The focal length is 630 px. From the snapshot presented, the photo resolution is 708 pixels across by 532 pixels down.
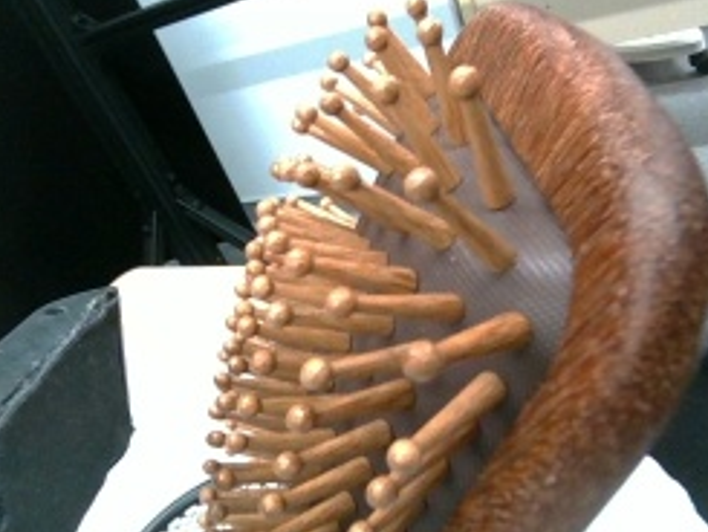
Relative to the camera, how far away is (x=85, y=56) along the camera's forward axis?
51.10 inches

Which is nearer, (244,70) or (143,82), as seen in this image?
(143,82)

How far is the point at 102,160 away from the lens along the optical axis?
1.472 m

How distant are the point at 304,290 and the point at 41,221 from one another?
1.488m

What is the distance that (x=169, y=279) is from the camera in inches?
20.56

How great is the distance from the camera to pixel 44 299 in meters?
1.401

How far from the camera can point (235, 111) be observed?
1.626 meters

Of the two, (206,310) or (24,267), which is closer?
(206,310)

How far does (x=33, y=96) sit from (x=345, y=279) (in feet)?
4.901

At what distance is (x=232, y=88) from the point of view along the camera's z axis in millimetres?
1578

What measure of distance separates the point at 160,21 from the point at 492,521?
1279mm

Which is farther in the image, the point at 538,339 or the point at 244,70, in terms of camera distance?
the point at 244,70

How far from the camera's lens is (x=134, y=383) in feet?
1.356

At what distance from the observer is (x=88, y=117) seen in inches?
54.30

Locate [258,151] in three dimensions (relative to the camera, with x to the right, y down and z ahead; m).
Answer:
(-0.260, -0.308, 1.693)

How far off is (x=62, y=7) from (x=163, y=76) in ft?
0.777

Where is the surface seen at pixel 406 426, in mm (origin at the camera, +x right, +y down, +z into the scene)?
(5, 16, 63)

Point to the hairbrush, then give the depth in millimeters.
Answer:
(518, 354), 51 millimeters
